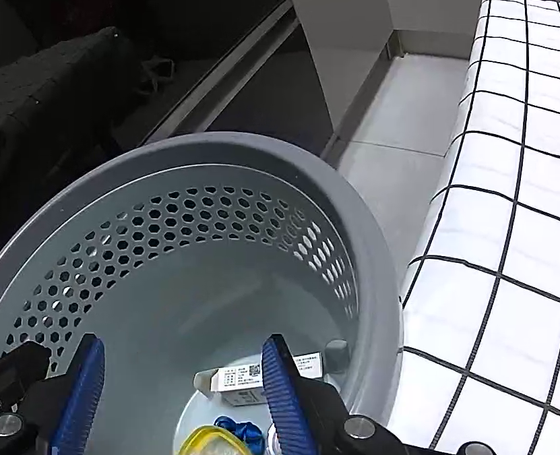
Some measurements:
distance from the spot at (487, 225) to the spot at (156, 355)? Measure in metres. Return JSON.
Answer:
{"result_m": 0.307}
The spot at (431, 83) is it farther from camera than the spot at (90, 205)? Return JSON.
Answer:
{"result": true}
Which would the camera see as farther away: the spot at (156, 355) or the spot at (260, 243)? Return JSON.
Answer:
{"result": "spot at (156, 355)"}
the depth at the spot at (279, 208)? Measure in metres. Return JSON.
Answer:
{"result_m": 0.256}
